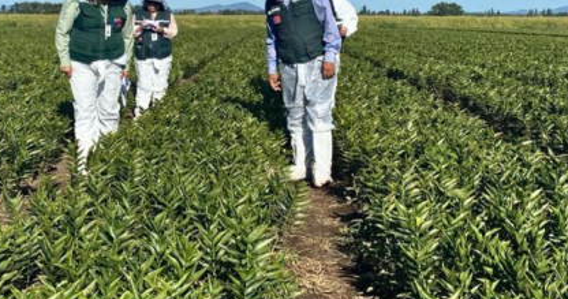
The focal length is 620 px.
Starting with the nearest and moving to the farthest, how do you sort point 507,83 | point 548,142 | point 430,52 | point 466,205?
point 466,205 < point 548,142 < point 507,83 < point 430,52

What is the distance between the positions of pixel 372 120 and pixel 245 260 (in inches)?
203

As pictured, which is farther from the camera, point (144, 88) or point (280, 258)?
point (144, 88)

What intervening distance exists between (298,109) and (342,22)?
115cm

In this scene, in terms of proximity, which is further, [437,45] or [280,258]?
[437,45]

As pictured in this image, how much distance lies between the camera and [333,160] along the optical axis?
901 cm

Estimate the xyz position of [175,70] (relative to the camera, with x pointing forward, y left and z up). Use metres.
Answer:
(17.58, 3.12, 2.27)

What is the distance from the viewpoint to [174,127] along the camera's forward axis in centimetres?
800

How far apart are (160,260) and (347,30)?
15.3ft

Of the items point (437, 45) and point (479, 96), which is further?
point (437, 45)

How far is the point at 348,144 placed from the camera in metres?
8.03

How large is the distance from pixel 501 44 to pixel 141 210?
3223 centimetres

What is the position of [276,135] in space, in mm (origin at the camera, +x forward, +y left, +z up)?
(8682, 119, 187)

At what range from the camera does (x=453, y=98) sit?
52.2ft

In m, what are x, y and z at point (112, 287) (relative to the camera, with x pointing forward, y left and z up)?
(2.99, 0.86, -0.69)

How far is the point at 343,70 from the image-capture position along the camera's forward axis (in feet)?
59.8

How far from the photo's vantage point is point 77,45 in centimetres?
755

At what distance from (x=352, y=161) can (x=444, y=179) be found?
1957 millimetres

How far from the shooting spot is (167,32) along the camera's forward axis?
37.3 feet

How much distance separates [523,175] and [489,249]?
7.89ft

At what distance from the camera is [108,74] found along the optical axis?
7950mm

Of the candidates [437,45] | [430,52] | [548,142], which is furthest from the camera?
[437,45]

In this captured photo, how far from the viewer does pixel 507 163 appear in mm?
6596
